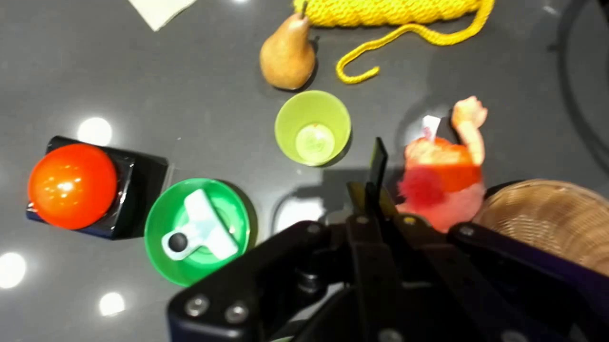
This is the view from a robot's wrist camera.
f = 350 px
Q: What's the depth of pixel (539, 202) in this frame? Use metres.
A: In camera coordinates, pixel (539, 202) has a depth of 0.385 m.
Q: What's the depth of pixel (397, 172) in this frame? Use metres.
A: In camera coordinates, pixel (397, 172) has a depth of 0.428 m.
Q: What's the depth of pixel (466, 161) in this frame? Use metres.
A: In camera coordinates, pixel (466, 161) has a depth of 0.357 m.
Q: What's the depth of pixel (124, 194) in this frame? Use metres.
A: In camera coordinates, pixel (124, 194) has a depth of 0.372 m.
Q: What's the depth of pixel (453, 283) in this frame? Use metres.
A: In camera coordinates, pixel (453, 283) has a depth of 0.088 m.
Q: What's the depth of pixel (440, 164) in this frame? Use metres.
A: In camera coordinates, pixel (440, 164) has a depth of 0.361 m.
